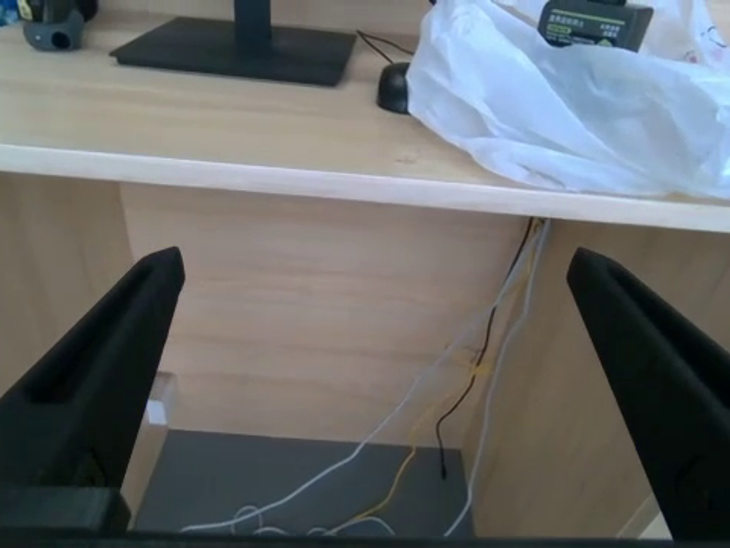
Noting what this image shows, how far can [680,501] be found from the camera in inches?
3.49

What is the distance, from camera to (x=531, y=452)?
817 millimetres

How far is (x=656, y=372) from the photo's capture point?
9.7 centimetres

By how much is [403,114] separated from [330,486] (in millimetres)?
910

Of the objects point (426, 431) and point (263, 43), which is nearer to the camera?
point (263, 43)

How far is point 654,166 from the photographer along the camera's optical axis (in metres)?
0.28

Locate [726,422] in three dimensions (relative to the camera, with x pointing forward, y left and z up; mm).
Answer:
(80, -57, -24)

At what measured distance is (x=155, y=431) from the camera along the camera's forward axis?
3.531 ft

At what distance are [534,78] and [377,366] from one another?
81.2 cm

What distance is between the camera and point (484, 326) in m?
0.95

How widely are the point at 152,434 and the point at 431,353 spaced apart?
641 millimetres

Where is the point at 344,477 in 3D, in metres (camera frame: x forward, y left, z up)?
(1.104, 0.048, -0.462)

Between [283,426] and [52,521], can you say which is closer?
[52,521]

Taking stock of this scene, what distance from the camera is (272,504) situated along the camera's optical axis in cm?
105.0

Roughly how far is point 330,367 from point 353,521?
33.2cm

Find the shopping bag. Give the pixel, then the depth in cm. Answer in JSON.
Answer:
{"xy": [587, 92], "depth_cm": 28.4}

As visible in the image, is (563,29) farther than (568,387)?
No

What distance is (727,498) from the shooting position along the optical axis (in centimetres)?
7.7
